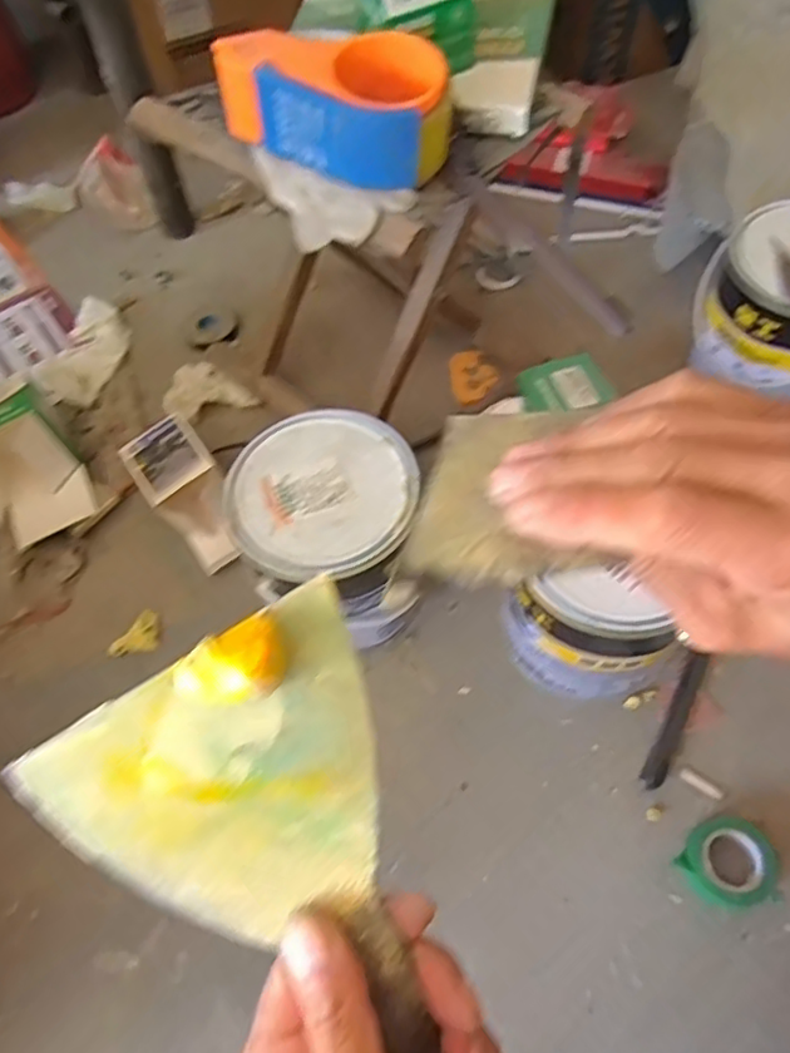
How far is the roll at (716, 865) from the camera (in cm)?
56.3
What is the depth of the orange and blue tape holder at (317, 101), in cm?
51.2
